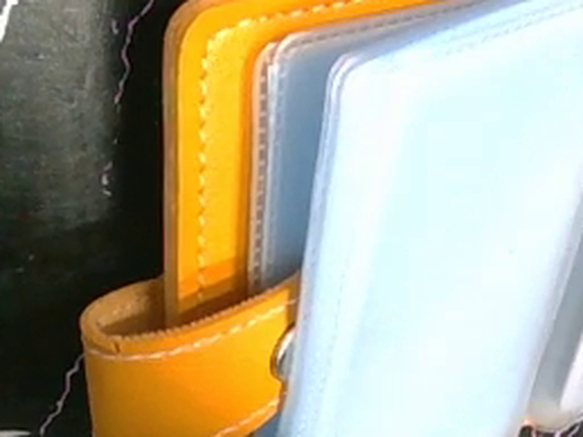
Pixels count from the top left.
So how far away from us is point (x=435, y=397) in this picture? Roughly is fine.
Approx. 16 cm.
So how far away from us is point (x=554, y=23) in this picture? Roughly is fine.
Approx. 13 cm.
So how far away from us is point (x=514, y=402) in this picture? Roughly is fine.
Approx. 18 cm.
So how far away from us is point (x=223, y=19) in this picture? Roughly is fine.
Approx. 11 cm.
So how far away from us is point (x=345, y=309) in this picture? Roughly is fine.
Approx. 13 cm.
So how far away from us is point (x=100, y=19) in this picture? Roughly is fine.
Approx. 11 cm.
